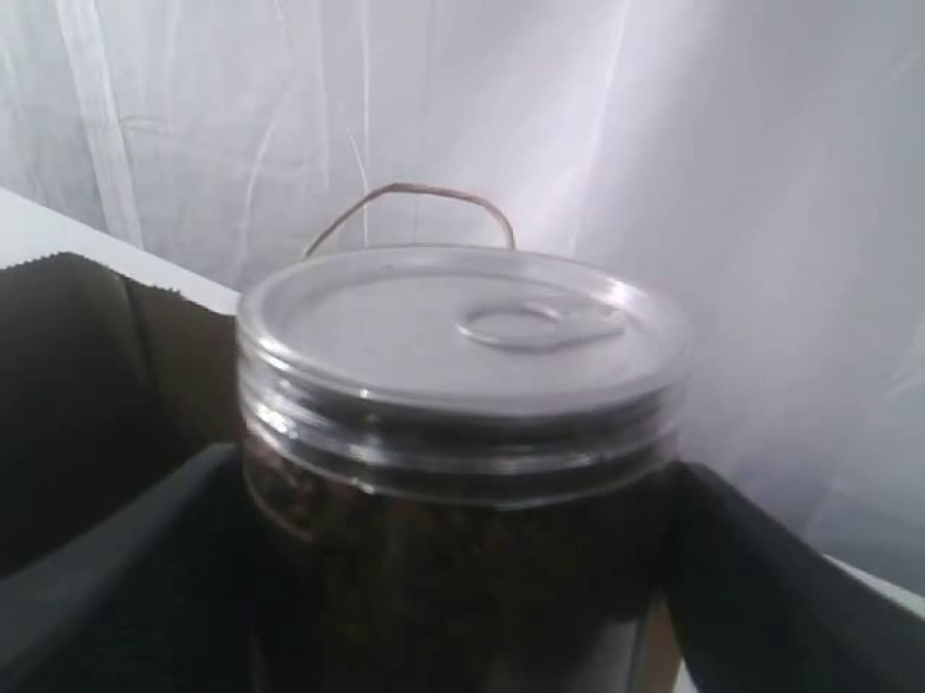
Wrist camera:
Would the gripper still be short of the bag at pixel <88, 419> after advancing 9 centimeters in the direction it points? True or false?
True
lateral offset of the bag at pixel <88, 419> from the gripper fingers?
128 millimeters left
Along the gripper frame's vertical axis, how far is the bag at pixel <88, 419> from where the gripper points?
50 millimeters down
